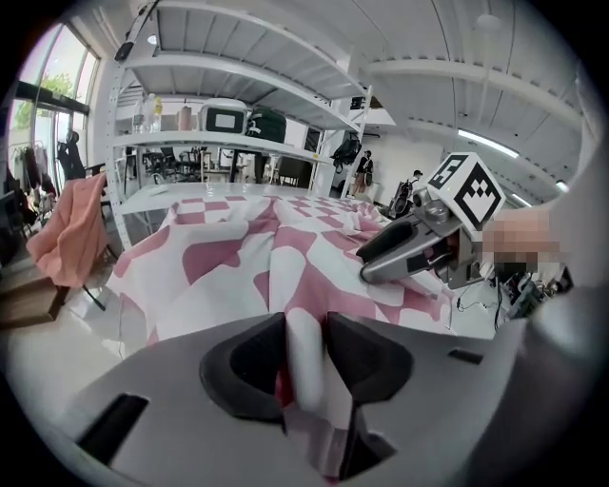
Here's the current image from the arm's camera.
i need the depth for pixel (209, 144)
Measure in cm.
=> 75.4 centimetres
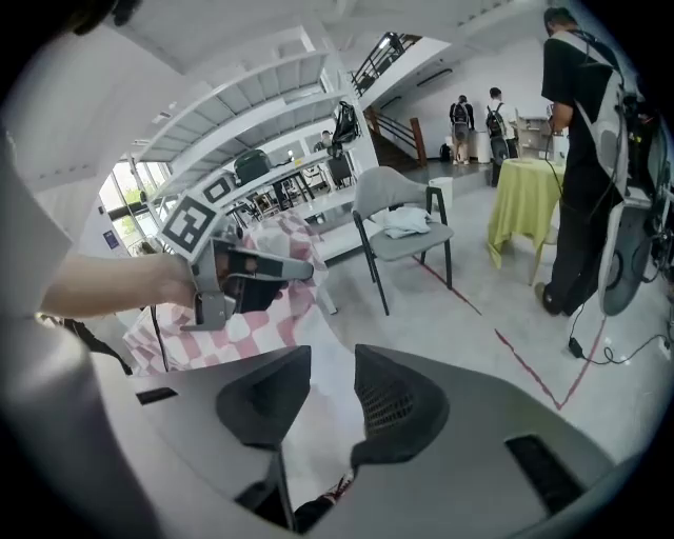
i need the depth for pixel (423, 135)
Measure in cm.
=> 348.0 centimetres
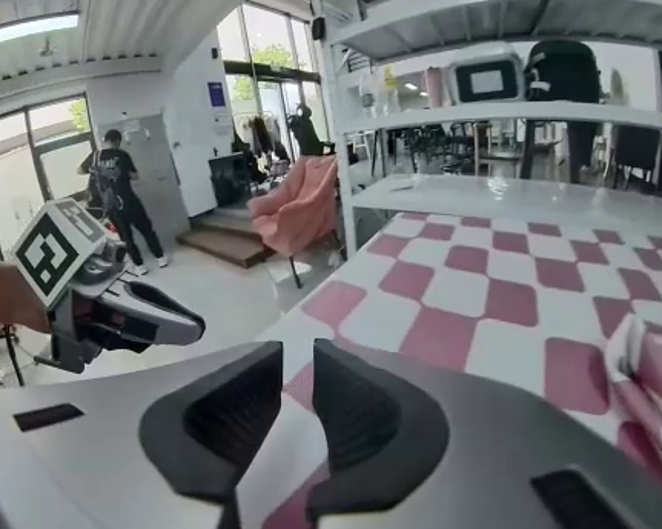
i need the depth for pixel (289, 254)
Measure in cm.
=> 165.7 centimetres
